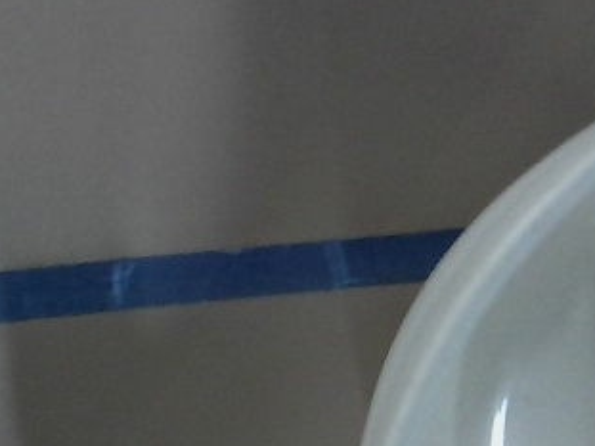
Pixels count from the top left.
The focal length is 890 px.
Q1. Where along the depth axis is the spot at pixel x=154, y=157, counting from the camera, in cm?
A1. 16.7 centimetres.

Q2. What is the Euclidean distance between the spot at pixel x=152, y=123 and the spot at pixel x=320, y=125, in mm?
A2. 32 millimetres.

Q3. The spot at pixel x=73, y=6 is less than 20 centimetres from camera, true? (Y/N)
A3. Y.

